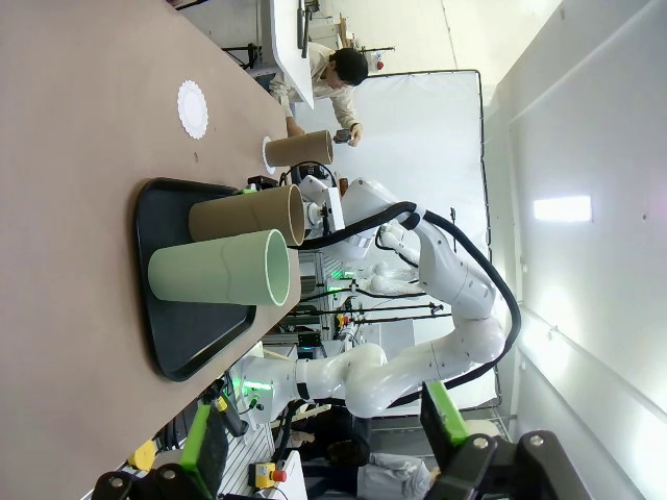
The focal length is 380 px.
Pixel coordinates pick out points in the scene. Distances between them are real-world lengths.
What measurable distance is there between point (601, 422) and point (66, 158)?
124.16 inches

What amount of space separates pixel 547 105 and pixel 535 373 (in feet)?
8.427

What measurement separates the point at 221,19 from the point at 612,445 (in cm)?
436.1

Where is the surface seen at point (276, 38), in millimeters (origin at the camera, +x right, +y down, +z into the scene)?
(-158, -697, 1052)

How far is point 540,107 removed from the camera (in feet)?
9.467

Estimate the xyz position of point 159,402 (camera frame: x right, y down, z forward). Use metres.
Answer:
(-0.210, 0.183, 0.423)

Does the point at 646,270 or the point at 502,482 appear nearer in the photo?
the point at 502,482

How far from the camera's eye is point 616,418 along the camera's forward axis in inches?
74.41

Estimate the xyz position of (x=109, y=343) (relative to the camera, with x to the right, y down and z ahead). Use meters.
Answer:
(-0.227, 0.089, 0.346)

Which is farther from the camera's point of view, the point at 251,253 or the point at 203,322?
the point at 203,322

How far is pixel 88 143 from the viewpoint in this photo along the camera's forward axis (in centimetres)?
31.7

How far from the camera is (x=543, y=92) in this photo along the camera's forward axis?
2773mm

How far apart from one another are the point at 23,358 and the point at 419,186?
11.222 ft

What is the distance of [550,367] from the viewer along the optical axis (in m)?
2.953

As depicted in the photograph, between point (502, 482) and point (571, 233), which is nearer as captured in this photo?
point (502, 482)

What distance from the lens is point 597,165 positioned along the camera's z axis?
2.176m

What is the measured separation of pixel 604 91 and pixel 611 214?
0.862 meters

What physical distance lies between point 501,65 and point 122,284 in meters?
4.308

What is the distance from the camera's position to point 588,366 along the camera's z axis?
234.7 cm

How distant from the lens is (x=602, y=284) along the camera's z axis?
7.245 ft

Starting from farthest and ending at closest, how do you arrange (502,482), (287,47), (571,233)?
(571,233)
(287,47)
(502,482)

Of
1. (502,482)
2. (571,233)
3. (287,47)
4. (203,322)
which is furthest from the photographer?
(571,233)

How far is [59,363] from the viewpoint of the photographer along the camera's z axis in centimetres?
27.1
